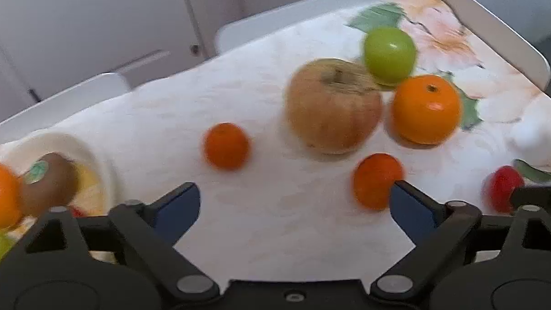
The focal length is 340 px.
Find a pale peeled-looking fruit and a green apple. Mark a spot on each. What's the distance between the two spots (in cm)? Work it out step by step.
Pale peeled-looking fruit: pixel (333, 97), depth ≈ 22.1 cm
Green apple: pixel (391, 52), depth ≈ 27.5 cm
Gap in the image plane ≈ 6.9 cm
Depth gap = 27.5 - 22.1 = 5.4 cm
Total distance = sqrt(gap in the image plane^2 + depth gap^2) = sqrt(6.9^2 + 5.4^2) = 8.8 cm
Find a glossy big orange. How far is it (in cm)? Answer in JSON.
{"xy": [426, 104], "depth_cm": 23.7}
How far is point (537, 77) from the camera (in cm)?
27.3
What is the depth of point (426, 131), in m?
0.239
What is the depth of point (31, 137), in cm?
26.0
